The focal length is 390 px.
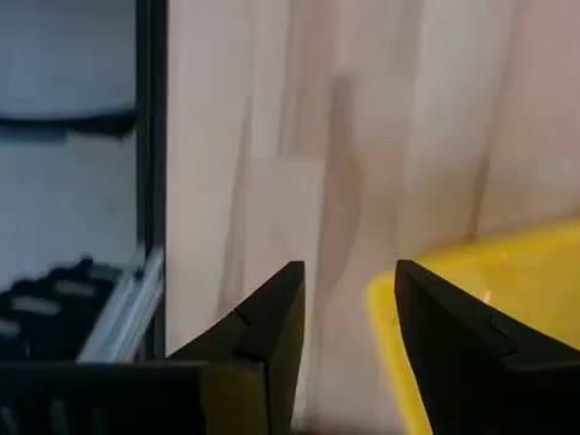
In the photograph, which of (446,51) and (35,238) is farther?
(35,238)

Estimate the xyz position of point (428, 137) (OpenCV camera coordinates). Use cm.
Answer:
(7.2, -4.2, 20.1)

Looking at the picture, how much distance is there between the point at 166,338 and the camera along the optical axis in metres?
0.269

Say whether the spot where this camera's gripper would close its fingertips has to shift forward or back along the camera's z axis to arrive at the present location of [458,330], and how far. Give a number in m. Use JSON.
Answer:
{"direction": "back", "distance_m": 0.041}

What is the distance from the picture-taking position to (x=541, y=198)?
7.45 inches

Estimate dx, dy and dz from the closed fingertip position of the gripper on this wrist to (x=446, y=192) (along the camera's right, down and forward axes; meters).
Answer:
(0.063, -0.031, 0.094)

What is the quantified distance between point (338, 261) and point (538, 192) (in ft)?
0.361

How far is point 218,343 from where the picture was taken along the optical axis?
6.6cm

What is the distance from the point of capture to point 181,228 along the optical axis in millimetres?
251

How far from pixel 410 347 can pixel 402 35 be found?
164mm

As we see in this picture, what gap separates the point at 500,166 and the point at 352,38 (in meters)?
0.101

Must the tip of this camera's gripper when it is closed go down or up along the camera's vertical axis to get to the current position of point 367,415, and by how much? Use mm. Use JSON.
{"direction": "down", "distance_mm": 101}

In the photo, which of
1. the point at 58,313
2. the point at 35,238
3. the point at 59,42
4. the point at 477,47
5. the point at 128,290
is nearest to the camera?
the point at 477,47

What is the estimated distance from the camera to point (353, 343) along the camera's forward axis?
0.231 meters

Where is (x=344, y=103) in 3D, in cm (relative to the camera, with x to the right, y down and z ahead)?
(3.0, -6.1, 21.0)

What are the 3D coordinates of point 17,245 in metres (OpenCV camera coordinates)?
(-0.766, 0.080, 1.175)

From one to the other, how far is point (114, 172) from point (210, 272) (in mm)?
887

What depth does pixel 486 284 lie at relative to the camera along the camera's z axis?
20.3cm

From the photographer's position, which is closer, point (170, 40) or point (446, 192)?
point (446, 192)

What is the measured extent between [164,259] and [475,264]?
0.186 metres

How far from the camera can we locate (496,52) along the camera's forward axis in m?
0.185

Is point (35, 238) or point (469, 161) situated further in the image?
point (35, 238)

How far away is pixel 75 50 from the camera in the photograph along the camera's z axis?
0.936m

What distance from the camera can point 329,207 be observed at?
222 mm

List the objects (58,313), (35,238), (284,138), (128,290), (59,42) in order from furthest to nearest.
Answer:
(35,238) → (59,42) → (58,313) → (128,290) → (284,138)

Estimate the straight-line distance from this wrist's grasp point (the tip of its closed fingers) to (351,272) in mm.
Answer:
118

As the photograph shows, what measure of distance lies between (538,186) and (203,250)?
0.191 metres
